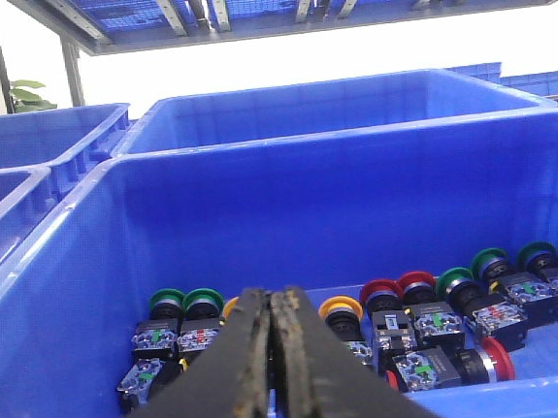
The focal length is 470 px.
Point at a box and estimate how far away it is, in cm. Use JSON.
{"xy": [413, 96], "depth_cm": 73.4}
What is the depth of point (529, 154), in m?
0.434
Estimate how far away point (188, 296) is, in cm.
43.1
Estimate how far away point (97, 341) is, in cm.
32.7
